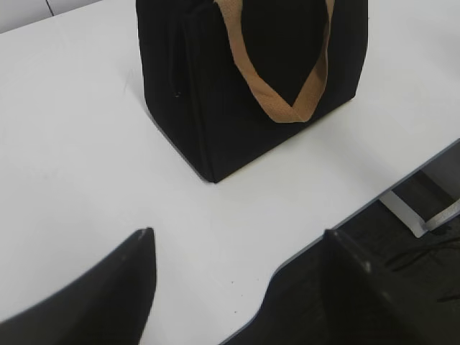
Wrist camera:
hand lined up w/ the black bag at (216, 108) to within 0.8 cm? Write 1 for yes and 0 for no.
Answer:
0
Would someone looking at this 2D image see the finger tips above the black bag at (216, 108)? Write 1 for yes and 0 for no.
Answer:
0
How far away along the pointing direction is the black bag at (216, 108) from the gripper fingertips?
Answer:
around 23 cm
